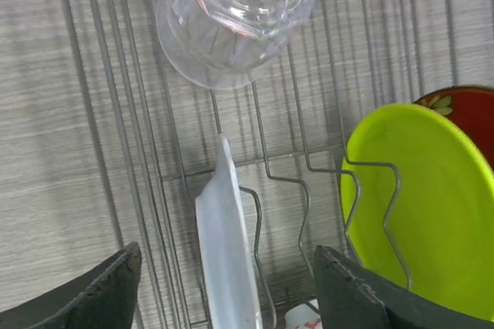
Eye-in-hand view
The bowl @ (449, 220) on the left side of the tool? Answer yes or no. No.
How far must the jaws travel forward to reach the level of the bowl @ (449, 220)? 42 mm.
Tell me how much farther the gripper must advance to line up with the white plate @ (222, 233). 23 mm.
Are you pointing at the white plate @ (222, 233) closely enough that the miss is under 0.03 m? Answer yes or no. Yes.
